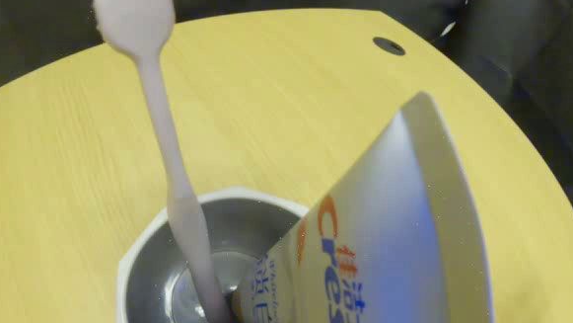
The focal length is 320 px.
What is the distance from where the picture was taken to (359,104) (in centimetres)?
37.0

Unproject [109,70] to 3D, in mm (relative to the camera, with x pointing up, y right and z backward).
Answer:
(138, -198, -320)

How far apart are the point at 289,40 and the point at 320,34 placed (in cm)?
6.4

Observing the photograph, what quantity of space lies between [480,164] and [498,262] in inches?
6.02

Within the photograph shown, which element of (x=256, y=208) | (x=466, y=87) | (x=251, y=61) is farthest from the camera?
(x=466, y=87)

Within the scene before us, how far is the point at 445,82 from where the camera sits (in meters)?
0.475

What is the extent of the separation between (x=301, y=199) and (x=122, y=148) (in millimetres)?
172

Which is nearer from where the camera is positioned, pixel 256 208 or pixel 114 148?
pixel 256 208

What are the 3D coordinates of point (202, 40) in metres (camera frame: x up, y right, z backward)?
(0.188, -0.099, -0.381)

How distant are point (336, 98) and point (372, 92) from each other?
0.061 meters

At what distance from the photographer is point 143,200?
0.782ft

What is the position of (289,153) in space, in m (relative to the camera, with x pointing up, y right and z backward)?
(0.009, 0.003, -0.300)

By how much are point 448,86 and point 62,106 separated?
0.550 m

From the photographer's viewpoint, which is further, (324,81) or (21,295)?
(324,81)

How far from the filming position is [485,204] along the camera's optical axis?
34.0 centimetres

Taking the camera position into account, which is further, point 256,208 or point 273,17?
point 273,17

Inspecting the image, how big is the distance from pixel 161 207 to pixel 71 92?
8.06 inches

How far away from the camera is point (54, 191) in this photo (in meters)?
0.222

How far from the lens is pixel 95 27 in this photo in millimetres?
366

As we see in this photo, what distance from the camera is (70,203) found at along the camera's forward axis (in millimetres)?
219

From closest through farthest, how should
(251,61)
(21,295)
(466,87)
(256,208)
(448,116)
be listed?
(256,208) → (21,295) → (251,61) → (448,116) → (466,87)

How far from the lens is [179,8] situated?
425mm

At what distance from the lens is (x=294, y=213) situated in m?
0.119
